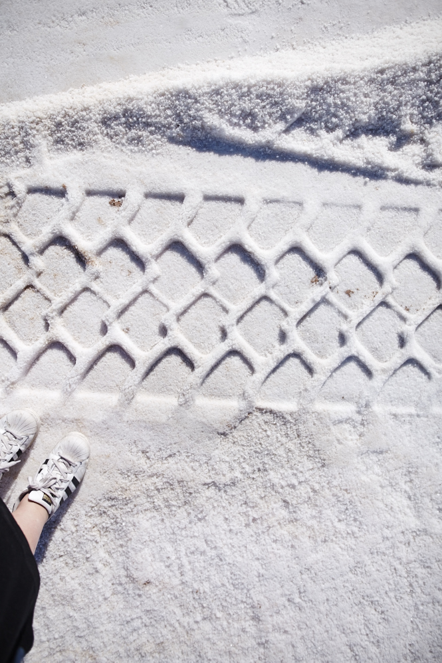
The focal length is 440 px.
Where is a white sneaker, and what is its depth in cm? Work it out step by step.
Pixel: (58, 473)
Endpoints: (14, 510), (85, 437)
Size in the image = √((85 - 14)² + (510 - 437)²) = 102 px
Real size ≈ 25.0 cm
Depth = focal length × real size / size in the image = 440 × 25.0 / 102 = 107.8 cm
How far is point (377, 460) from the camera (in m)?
1.117
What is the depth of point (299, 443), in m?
1.107
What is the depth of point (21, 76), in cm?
111.9
